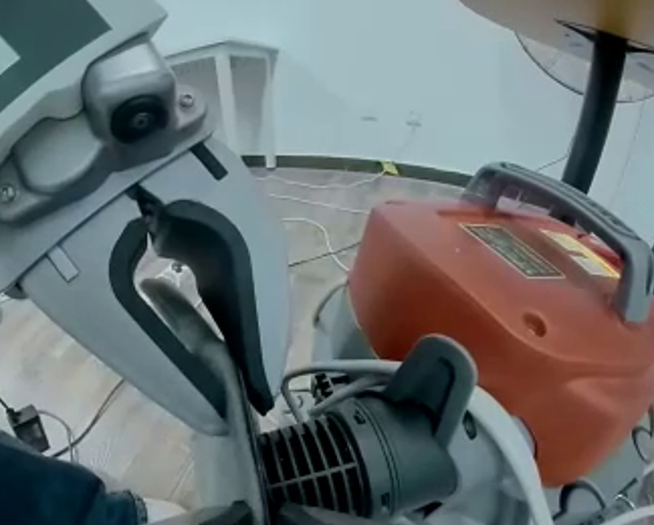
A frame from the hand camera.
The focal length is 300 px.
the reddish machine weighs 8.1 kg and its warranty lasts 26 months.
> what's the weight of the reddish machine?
the reddish machine weighs 8.1 kg.
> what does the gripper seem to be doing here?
handling a part of the machine
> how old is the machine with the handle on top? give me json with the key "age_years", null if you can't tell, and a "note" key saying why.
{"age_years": null, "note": "can't tell the machine's age from the photo"}
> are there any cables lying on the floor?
yes, there are some cables on the floor.
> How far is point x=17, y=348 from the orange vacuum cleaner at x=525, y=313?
1.098 meters
